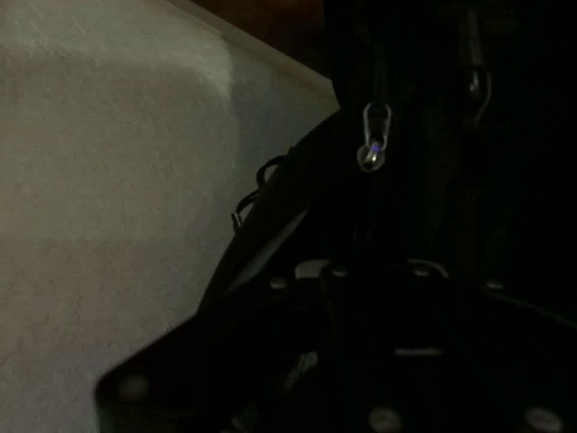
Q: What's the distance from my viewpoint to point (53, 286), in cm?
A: approx. 23.2 cm
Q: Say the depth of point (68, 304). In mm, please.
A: approx. 230 mm
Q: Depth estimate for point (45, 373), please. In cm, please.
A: approx. 20.8 cm
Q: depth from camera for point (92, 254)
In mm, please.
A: approx. 251 mm
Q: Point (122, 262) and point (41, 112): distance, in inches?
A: approx. 5.0 in
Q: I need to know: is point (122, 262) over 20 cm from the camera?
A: yep
